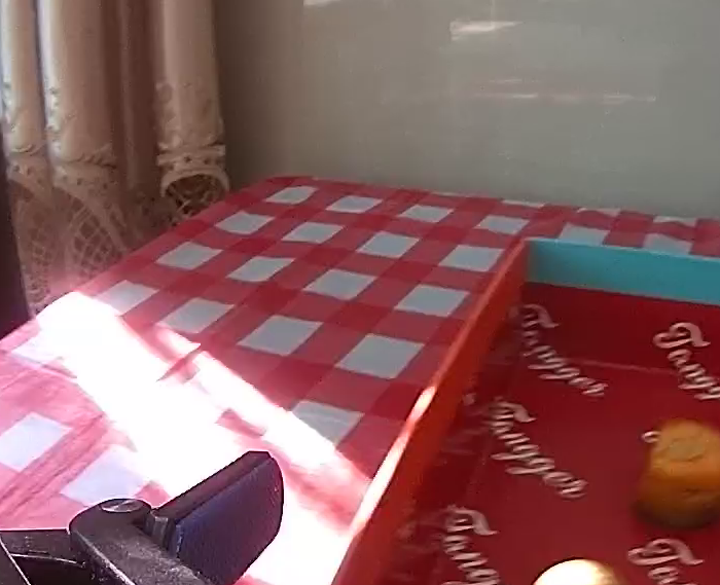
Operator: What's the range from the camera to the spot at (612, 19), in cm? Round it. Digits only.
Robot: 51
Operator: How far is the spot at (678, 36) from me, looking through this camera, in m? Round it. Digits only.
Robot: 0.49
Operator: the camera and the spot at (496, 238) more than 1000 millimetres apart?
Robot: No.
